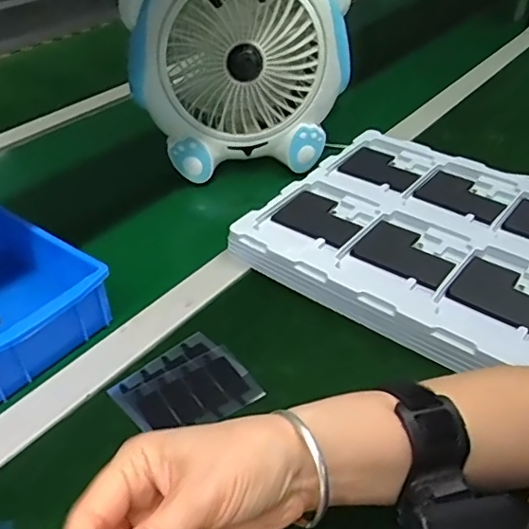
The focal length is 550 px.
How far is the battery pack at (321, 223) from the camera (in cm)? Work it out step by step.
Edges: (284, 205), (355, 234)
Physical span ≈ 8.0 cm
Apparent span = √((355 - 284)² + (234 - 205)²) = 77 px
Distance = focal length × physical span / apparent span = 550 × 8.0 / 77 = 57.1 cm
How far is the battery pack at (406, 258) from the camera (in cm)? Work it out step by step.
Edges: (362, 236), (449, 272)
Physical span ≈ 9.1 cm
Apparent span = √((449 - 362)² + (272 - 236)²) = 94 px
Distance = focal length × physical span / apparent span = 550 × 9.1 / 94 = 53.2 cm
